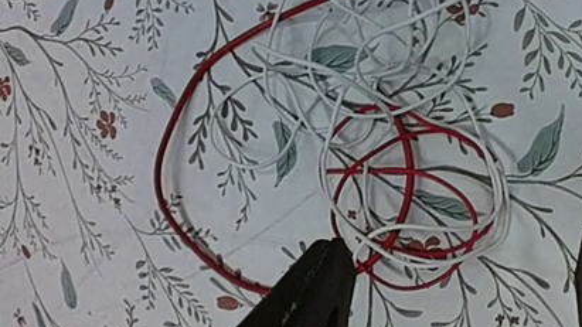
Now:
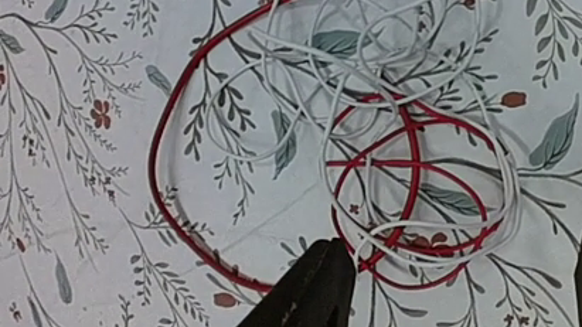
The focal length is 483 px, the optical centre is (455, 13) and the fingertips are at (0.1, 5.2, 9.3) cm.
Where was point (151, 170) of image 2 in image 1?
[156, 178]
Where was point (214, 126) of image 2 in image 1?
[218, 136]
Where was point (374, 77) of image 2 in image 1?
[371, 89]
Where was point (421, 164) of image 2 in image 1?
[415, 172]
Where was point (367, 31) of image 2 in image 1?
[364, 47]
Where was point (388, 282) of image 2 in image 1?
[385, 283]
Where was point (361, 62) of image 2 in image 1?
[359, 76]
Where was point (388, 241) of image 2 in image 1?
[384, 244]
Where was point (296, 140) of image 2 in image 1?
[297, 150]
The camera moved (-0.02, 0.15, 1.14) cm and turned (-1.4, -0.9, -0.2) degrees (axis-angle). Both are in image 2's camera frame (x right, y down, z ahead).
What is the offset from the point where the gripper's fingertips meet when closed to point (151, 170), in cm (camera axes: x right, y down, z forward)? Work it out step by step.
Same point in image 1: (156, 178)
Lens distortion: too large to triangulate
Depth ≈ 16.8 cm
Right of the camera ≈ -12.8 cm
Down from the camera ≈ 6.6 cm
Offset = (right, down, depth) - fingertips = (-12.8, 6.6, 16.8) - (0.1, 5.2, 9.3) = (-12.9, 1.4, 7.5) cm
Would closing now pinch that exact spot? no
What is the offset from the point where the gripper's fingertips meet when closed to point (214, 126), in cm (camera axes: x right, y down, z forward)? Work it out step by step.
Same point in image 1: (218, 136)
Lens distortion: significant, but it mostly cancels in the depth
Corrected for the turn = (218, 136) rotated by (1.4, 0.9, 0.2) degrees = (228, 122)
Parallax in x = 228 - 214 = 14 px
Pixels from centre = 228 - 455 = -227 px
Depth = (focal length · move right - pixels from centre · move ahead) / parallax = (483 · (-0.02) - (-227) · 1.14) / 14 = (-9.66 - (-258.78)) / 14 = 249.12 / 14 = 17.8 cm
Right of the camera ≈ -9.9 cm
Down from the camera ≈ 4.6 cm
Offset = (right, down, depth) - fingertips = (-9.9, 4.6, 17.8) - (0.1, 5.2, 9.3) = (-10.0, -0.6, 8.5) cm
Would closing now pinch that exact spot? no
